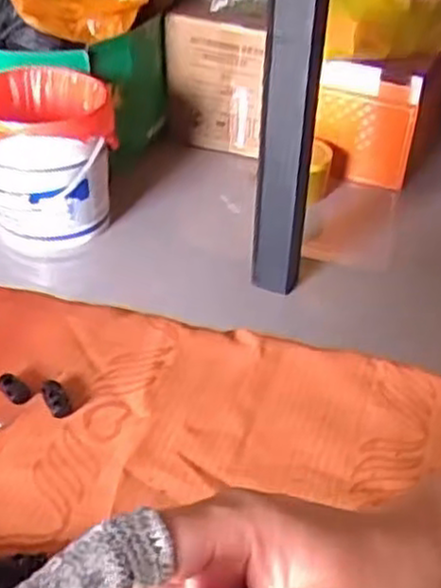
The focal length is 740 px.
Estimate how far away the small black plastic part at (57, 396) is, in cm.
46.9
